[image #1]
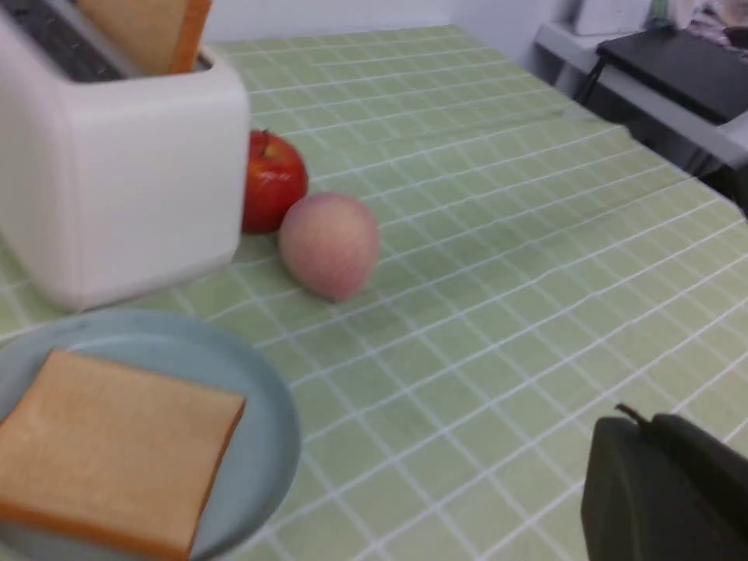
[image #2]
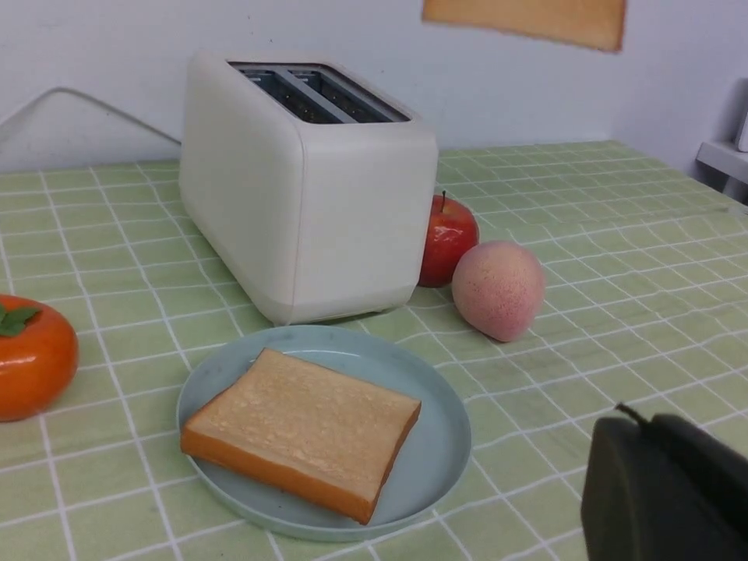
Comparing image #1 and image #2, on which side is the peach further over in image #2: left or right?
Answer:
Right
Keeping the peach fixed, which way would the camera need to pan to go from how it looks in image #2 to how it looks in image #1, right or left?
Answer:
Right
